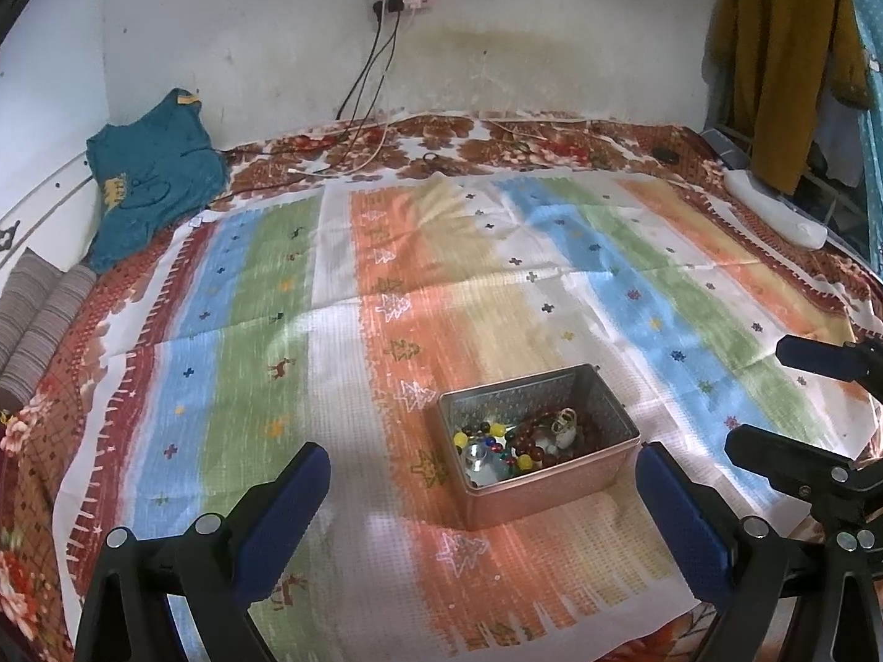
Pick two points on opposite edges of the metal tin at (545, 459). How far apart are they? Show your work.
Actual size ≈ 11.0 cm
Edge pixels: (525, 376), (557, 505)
Size in the image = √((557 − 525)² + (505 − 376)²) = 133 px
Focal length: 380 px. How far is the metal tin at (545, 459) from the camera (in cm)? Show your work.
Depth = focal length × actual size ÷ size in the image = 380 × 11.0 ÷ 133 = 31.4 cm
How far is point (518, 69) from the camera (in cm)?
94.1
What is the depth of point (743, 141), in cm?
101.2
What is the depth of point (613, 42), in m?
0.906
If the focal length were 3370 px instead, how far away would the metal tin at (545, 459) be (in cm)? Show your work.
Depth = focal length × actual size ÷ size in the image = 3370 × 11.0 ÷ 133 = 278.7 cm
